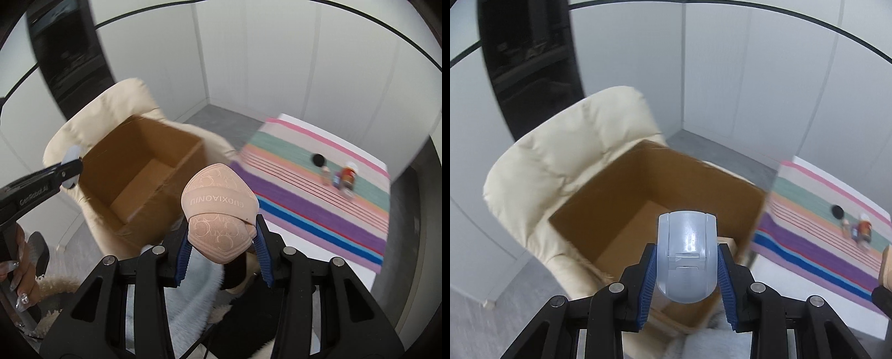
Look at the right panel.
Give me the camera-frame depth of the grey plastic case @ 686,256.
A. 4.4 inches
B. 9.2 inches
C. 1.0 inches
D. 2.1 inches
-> A. 4.4 inches
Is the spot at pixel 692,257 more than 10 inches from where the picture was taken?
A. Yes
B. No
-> B. No
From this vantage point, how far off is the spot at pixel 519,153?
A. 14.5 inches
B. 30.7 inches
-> A. 14.5 inches
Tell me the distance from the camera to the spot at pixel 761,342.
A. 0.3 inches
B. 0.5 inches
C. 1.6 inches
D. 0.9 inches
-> C. 1.6 inches
